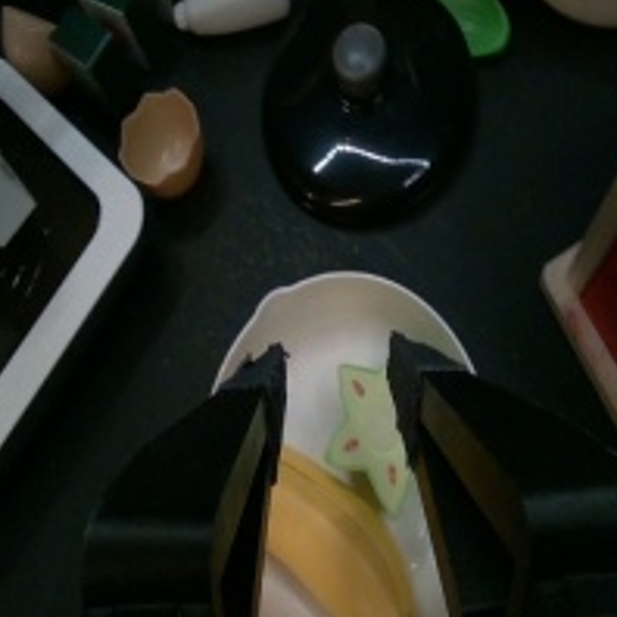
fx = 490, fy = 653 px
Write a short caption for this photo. Gripper over a bowl of toy food
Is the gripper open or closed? Open
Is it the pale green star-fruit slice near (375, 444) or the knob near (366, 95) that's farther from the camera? the knob
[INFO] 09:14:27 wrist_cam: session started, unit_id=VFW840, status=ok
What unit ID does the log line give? VFW840
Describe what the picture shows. A dark two-fingered gripper reaches over a white bowl holding a pale green star-shaped piece and a yellow object, with a shiny black lid and a broken eggshell-like item on the dark surface nearby.
